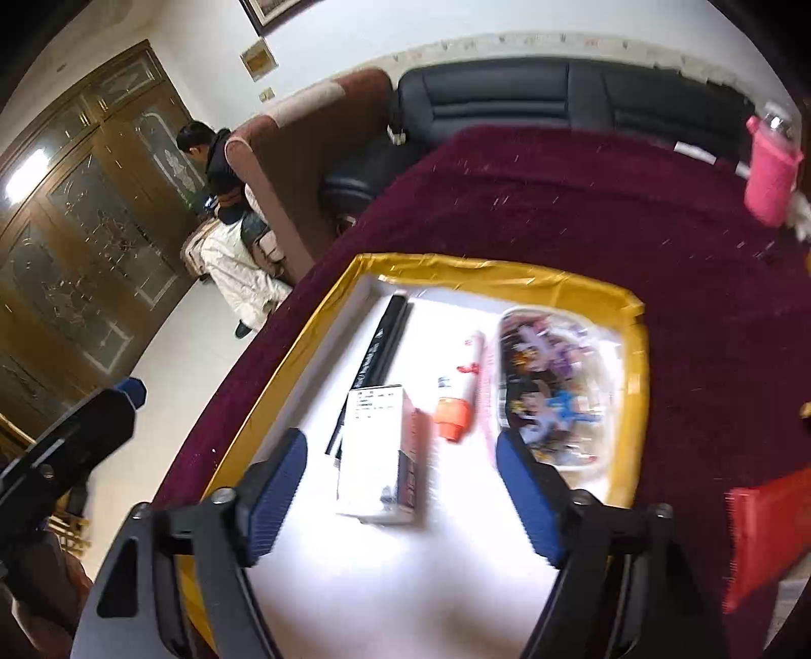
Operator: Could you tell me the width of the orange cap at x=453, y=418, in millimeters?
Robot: Best guess: 20 mm.
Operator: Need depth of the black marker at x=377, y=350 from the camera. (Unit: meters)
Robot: Close to 0.225 m.
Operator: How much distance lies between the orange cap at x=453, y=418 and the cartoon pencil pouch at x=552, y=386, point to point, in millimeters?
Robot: It comes to 60 mm.
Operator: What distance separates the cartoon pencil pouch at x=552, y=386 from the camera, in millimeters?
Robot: I'd estimate 151 mm.
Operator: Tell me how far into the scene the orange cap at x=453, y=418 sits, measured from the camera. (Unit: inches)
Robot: That's 7.0 in.
